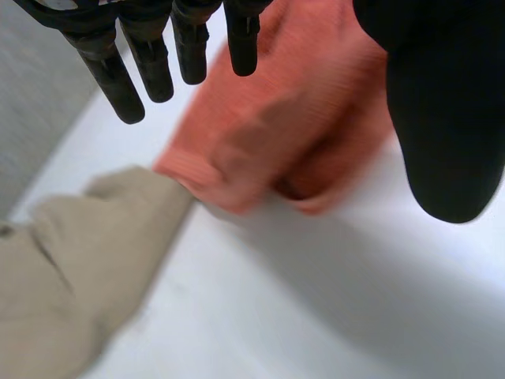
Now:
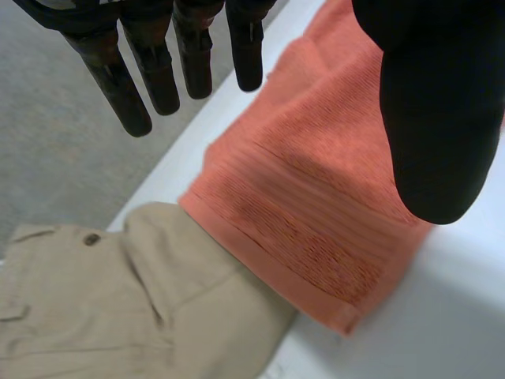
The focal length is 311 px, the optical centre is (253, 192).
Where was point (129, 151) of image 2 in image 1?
[29, 130]
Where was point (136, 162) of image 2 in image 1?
[37, 139]
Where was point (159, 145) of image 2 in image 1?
[61, 122]
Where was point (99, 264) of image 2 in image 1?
[12, 250]
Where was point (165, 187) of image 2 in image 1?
[70, 167]
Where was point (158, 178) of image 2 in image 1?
[64, 156]
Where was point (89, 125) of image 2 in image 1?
out of view
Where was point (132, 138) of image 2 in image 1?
[30, 116]
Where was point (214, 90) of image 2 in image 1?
hidden
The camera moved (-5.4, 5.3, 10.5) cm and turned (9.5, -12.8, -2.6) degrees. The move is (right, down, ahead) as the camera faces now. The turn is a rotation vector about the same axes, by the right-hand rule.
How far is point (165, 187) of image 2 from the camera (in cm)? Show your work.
Same point in image 1: (70, 167)
Lens distortion: small
Without the rotation = (70, 167) rotated by (-9.5, 12.8, 2.6) degrees = (154, 213)
Shift in y = 213 − 187 = 26 px
Pixels from centre = 213 − 192 = 21 px
Depth = (focal length × move down − pixels from centre × move ahead) / shift = (311 × 5.3 − 21 × 10.5) / 26 = (1648.3 − 220.5) / 26 = 1427.8 / 26 = 54.9 cm
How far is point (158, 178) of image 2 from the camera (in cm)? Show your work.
Same point in image 1: (64, 156)
Lens distortion: small
Without the rotation = (64, 156) rotated by (-9.5, 12.8, 2.6) degrees = (150, 203)
Shift in y = 203 − 178 = 25 px
Pixels from centre = 203 − 192 = 11 px
Depth = (focal length × move down − pixels from centre × move ahead) / shift = (311 × 5.3 − 11 × 10.5) / 25 = (1648.3 − 115.5) / 25 = 1532.8 / 25 = 61.3 cm
